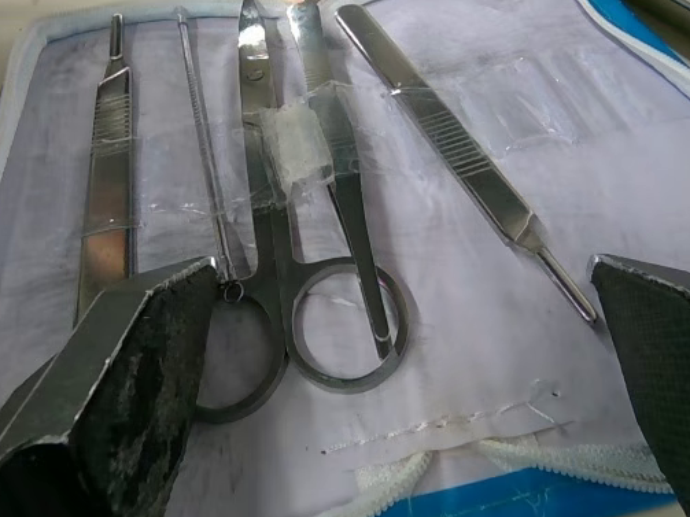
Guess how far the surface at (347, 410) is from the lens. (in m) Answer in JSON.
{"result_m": 0.088}

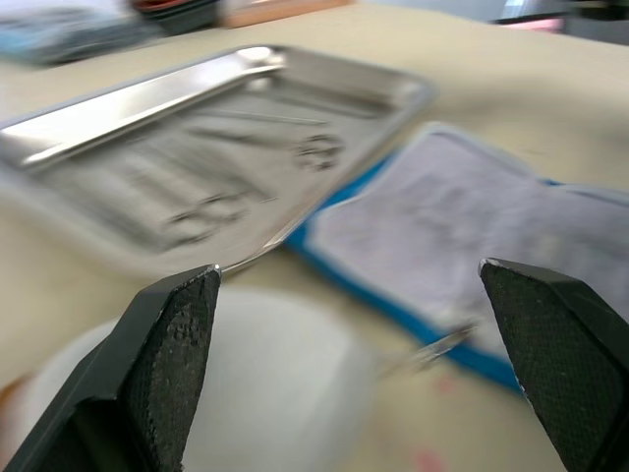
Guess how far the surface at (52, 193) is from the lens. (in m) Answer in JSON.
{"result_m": 0.222}

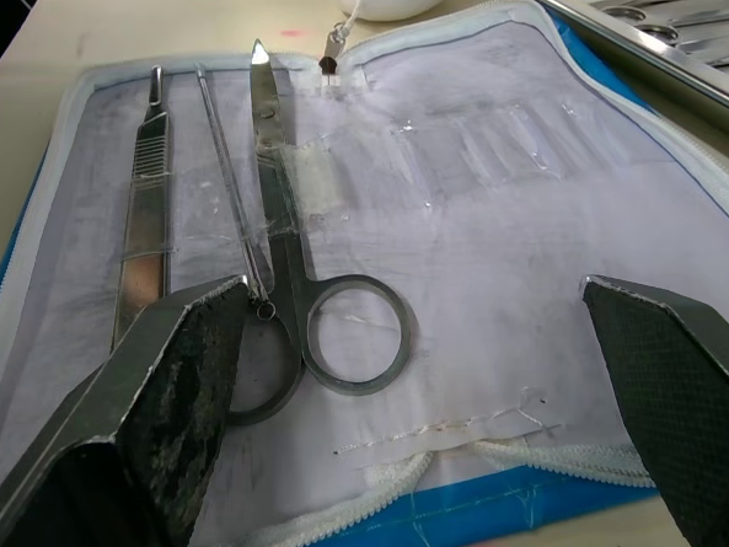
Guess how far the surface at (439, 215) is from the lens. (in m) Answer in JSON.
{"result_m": 0.119}

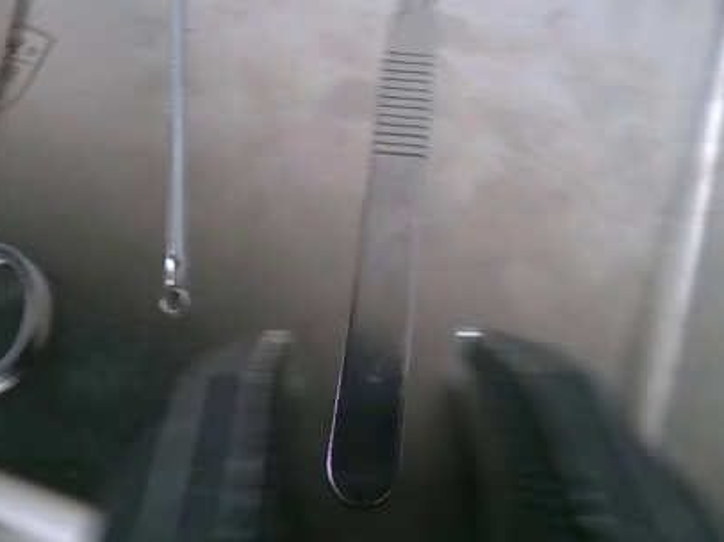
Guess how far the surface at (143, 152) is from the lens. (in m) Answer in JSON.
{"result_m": 0.122}

